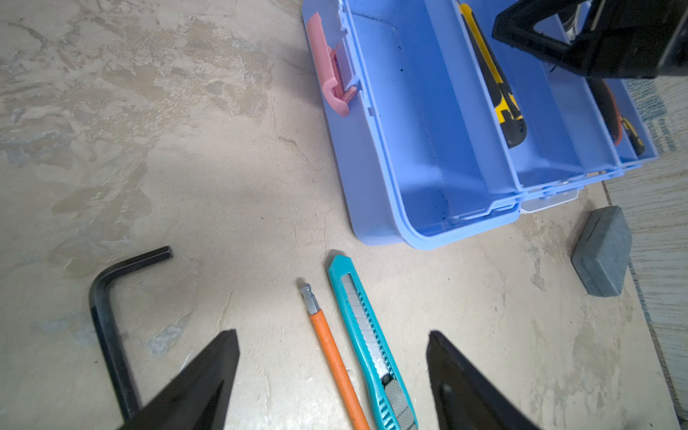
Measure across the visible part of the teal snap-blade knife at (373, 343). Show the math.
Physical size ≈ 2.7 cm
Opposite edges: (354, 350), (385, 340)
Size in the image = √((385 - 354)² + (350 - 340)²) = 33 px
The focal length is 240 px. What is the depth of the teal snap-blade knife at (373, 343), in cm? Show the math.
Distance = focal length · physical size / size in the image = 240 · 2.7 / 33 = 19.6 cm
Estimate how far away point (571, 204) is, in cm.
41.7
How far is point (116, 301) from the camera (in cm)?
14.7
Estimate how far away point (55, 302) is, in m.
0.14
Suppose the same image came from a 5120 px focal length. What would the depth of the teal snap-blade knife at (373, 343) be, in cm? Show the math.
Distance = focal length · physical size / size in the image = 5120 · 2.7 / 33 = 418.9 cm
